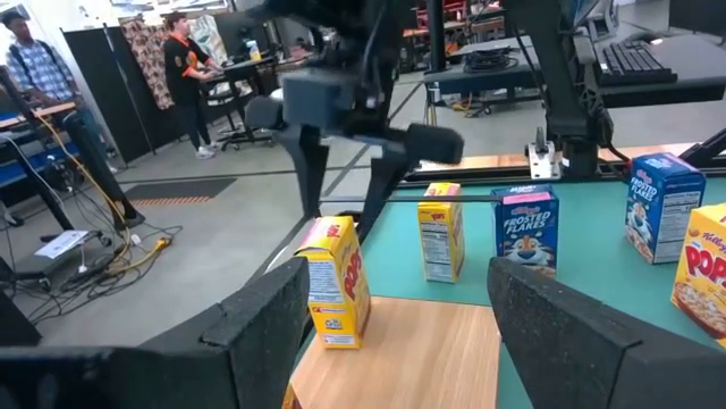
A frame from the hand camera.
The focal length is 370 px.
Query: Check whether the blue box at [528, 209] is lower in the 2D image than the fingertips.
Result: no
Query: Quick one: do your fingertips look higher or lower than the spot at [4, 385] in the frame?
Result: higher
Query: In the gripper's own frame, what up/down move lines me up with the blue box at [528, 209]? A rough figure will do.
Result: down: 9 cm
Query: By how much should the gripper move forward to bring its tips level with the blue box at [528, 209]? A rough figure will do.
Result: approx. 31 cm
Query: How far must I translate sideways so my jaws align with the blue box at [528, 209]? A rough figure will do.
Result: right: 18 cm
